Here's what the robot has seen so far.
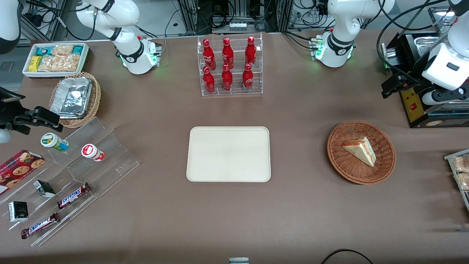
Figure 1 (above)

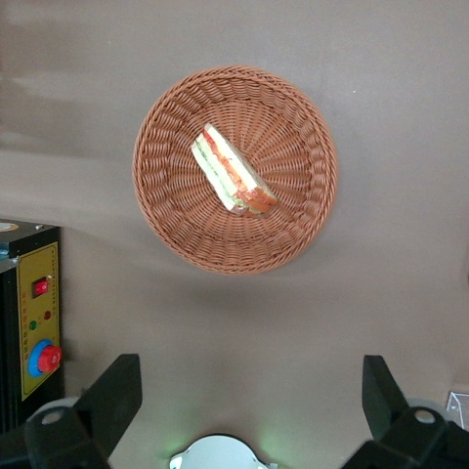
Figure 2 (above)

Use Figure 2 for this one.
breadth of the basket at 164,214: 29.0 centimeters
